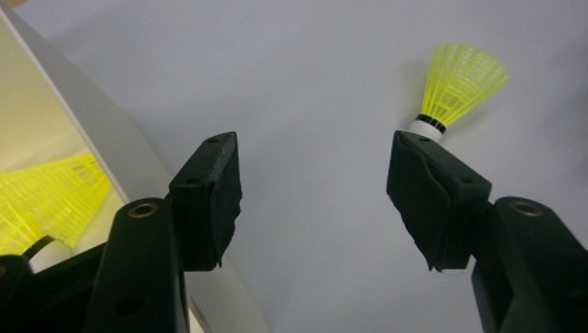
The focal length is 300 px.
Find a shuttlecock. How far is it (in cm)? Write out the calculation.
Location: (461, 83)
Opposite edges: (428, 67), (482, 101)
Span in the image = √((482 − 428)² + (101 − 67)²) = 64 px
True span ≈ 5.1 cm
Distance = focal length × true span ÷ span in the image = 300 × 5.1 ÷ 64 = 23.9 cm
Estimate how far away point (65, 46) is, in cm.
26.6
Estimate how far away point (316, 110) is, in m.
0.271
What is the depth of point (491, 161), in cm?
27.3
